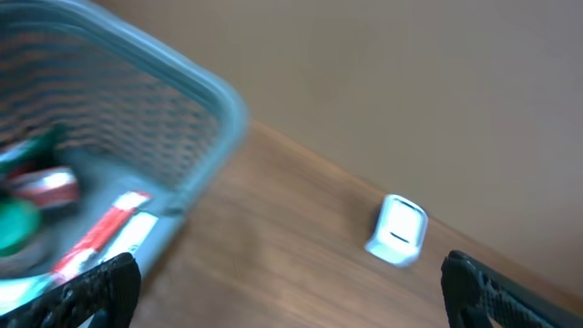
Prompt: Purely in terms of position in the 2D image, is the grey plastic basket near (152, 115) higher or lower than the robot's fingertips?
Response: In the 2D image, the grey plastic basket near (152, 115) appears higher than the robot's fingertips.

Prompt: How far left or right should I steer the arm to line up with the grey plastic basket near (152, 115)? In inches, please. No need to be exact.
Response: In the left-right direction, the grey plastic basket is displaced from the claw by 8 inches to the left.

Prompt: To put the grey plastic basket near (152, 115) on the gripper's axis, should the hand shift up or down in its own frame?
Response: In the gripper frame, the vertical direction toward the grey plastic basket near (152, 115) is down.

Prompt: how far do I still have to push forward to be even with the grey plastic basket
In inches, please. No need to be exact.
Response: The gripper's remaining advance to be level with the grey plastic basket is 13 inches.

